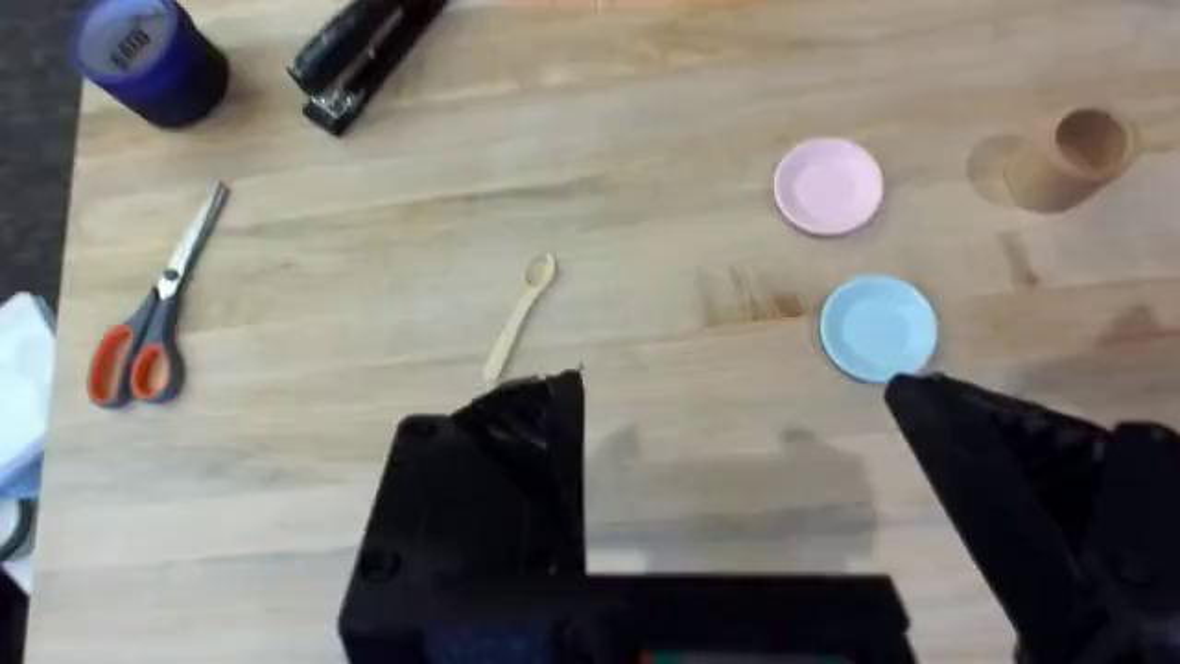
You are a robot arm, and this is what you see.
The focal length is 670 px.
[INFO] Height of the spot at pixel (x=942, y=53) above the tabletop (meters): 0.00
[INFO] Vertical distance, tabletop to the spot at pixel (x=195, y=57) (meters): 0.05
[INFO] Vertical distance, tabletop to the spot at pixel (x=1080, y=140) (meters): 0.03
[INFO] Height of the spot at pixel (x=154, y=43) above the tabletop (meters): 0.07
